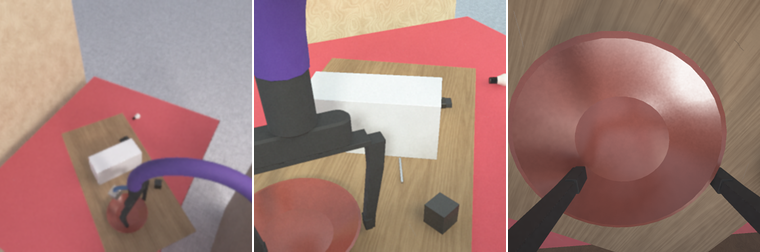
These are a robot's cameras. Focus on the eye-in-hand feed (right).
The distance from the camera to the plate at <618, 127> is 9.1 cm.
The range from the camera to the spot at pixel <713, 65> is 8.2 cm.
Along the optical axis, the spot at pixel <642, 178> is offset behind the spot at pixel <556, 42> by 3.3 cm.
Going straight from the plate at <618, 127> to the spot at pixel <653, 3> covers 8.6 cm.
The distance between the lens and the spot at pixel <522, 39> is 7.4 cm.
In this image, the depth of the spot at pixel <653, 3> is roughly 7.0 cm.
